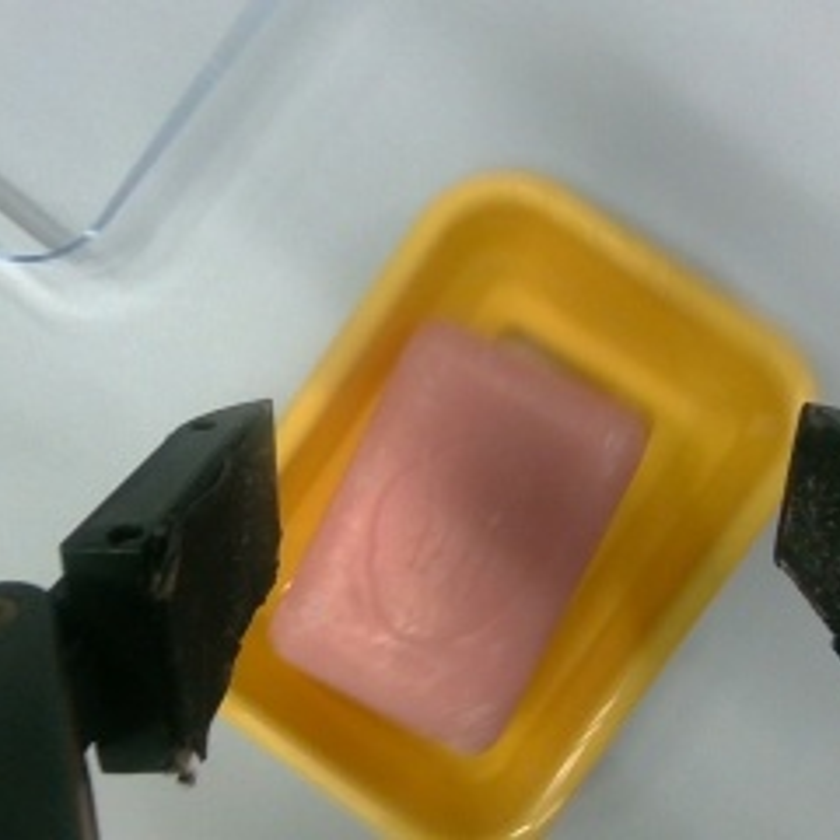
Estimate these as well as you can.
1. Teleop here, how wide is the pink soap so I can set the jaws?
50 millimetres.
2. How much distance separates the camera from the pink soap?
149 millimetres.
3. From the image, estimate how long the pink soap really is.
76 millimetres.
